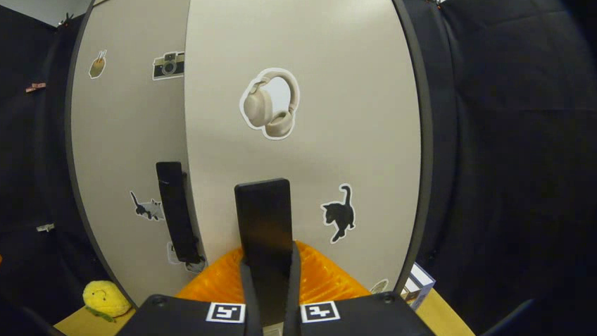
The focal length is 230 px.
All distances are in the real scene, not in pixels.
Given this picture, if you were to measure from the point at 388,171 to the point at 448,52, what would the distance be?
35.59 inches

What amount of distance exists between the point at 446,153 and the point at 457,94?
0.267m

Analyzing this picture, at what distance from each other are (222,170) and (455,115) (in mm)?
886

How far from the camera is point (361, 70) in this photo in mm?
124

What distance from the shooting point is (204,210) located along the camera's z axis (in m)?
0.105

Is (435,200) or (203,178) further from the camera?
(435,200)

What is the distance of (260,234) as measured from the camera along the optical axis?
102 mm

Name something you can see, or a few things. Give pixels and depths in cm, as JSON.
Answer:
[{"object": "black vertical handle", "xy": [263, 234], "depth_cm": 10.3}]

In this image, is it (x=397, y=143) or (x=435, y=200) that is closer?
(x=397, y=143)

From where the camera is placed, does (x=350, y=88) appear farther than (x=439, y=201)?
No

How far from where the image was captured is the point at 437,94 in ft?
2.170

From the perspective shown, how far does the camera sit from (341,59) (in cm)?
11.8

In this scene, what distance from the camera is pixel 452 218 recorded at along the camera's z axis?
2.358 ft

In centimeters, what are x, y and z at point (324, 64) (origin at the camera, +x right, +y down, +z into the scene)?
(1.6, -6.6, 11.6)

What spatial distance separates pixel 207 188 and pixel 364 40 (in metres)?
0.137

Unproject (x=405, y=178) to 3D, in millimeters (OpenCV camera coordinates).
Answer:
(78, 11, 152)

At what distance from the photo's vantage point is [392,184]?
0.149m

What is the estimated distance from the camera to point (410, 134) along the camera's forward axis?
147 millimetres
